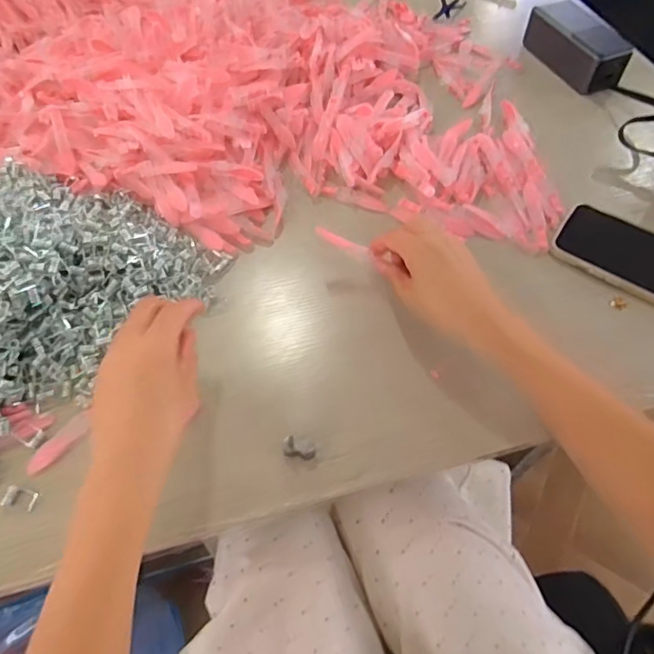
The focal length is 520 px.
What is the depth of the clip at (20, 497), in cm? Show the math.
Opposite edges: (3, 495), (38, 501)
True size ≈ 2.6 cm
Apparent size = √((38 - 3)² + (501 - 495)²) = 36 px
Distance from the camera = focal length · true size / apparent size = 520 · 2.6 / 36 = 37.6 cm
